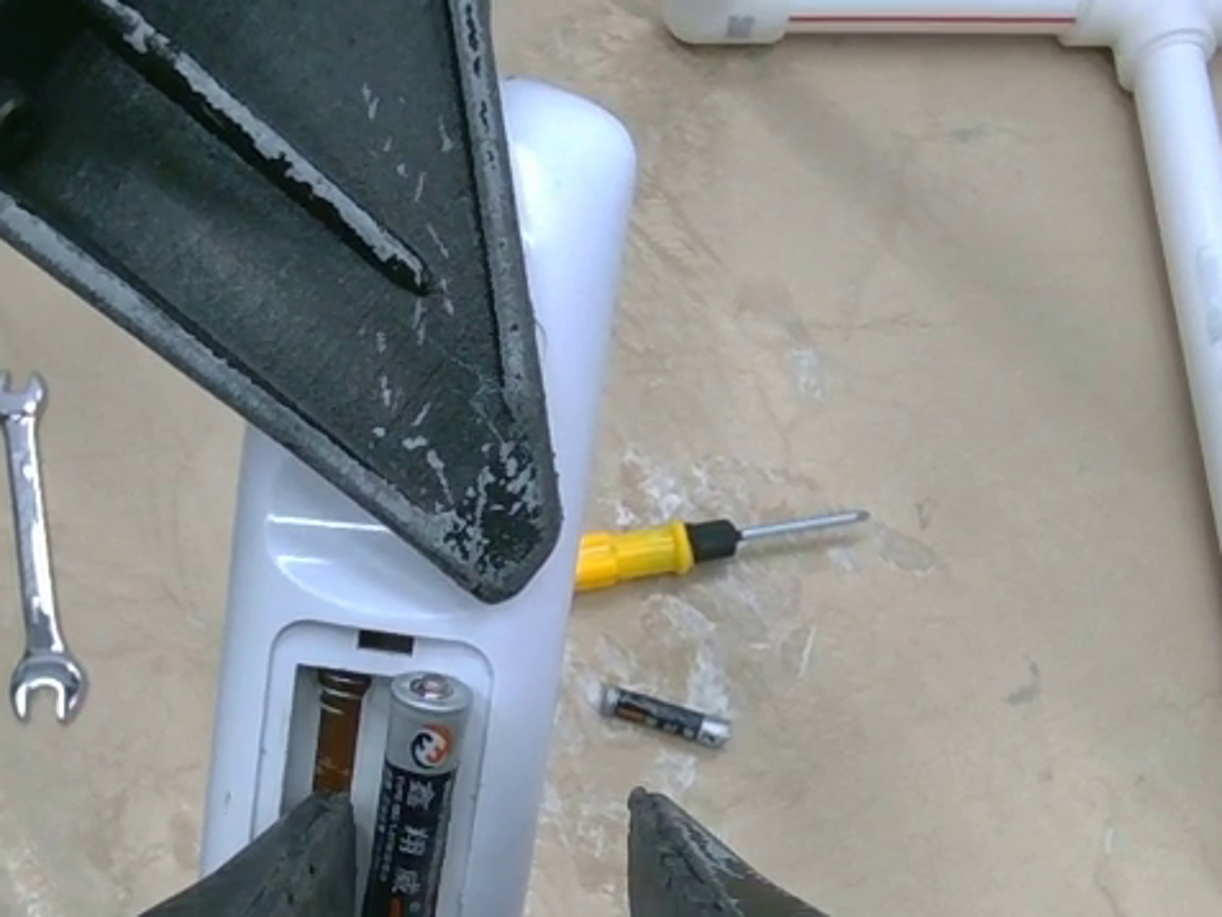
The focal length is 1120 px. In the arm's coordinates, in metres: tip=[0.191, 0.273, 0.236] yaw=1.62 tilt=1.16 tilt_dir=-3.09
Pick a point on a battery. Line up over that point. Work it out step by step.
Battery: pixel (429, 697)
Going straight down, the gripper lands at: (485, 819)
Error right in the picture ≈ -0.006 m
Error up in the picture ≈ 0.013 m
Picture right, in the arm's axes = (cos(yaw), sin(yaw)) = (cos(1.62), sin(1.62)) = (-0.049, 0.999)
Picture up, in the arm's axes = (-sin(yaw), cos(yaw)) = (-0.999, -0.049)
Move = error right * picture right + error up * picture up = -0.006 * (-0.049, 0.999) + 0.013 * (-0.999, -0.049) = (-0.013, -0.007) m
Goal = tip + move = (0.191, 0.273) + (-0.013, -0.007) = (0.178, 0.266) m
Distance to move = sqrt((-0.013)^2 + (-0.007)^2) = 0.015 m
Lined up already (within 0.02 m)? 0.015 < 0.02, so yes
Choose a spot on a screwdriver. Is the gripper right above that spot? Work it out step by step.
Screwdriver: pixel (664, 549)
Going straight down, the gripper lands at: (485, 819)
Error right in the picture ≈ 0.057 m
Error up in the picture ≈ 0.126 m
Picture right, in the arm's axes = (cos(yaw), sin(yaw)) = (cos(1.62), sin(1.62)) = (-0.049, 0.999)
Picture up, in the arm's axes = (-sin(yaw), cos(yaw)) = (-0.999, -0.049)
Move = error right * picture right + error up * picture up = 0.057 * (-0.049, 0.999) + 0.126 * (-0.999, -0.049) = (-0.129, 0.051) m
Goal = tip + move = (0.191, 0.273) + (-0.129, 0.051) = (0.062, 0.324) m
Distance to move = sqrt((-0.129)^2 + 0.051^2) = 0.139 m
Lined up (within 0.02 m)? 0.139 >= 0.02, so no
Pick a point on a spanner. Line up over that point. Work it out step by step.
Spanner: pixel (44, 672)
Going straight down, the gripper lands at: (485, 819)
Error right in the picture ≈ -0.153 m
Error up in the picture ≈ 0.088 m
Picture right, in the arm's axes = (cos(yaw), sin(yaw)) = (cos(1.62), sin(1.62)) = (-0.049, 0.999)
Picture up, in the arm's axes = (-sin(yaw), cos(yaw)) = (-0.999, -0.049)
Move = error right * picture right + error up * picture up = -0.153 * (-0.049, 0.999) + 0.088 * (-0.999, -0.049) = (-0.080, -0.157) m
Goal = tip + move = (0.191, 0.273) + (-0.080, -0.157) = (0.111, 0.116) m
Distance to move = sqrt((-0.080)^2 + (-0.157)^2) = 0.176 m
Lined up already (within 0.02 m)? 0.176 >= 0.02, so no
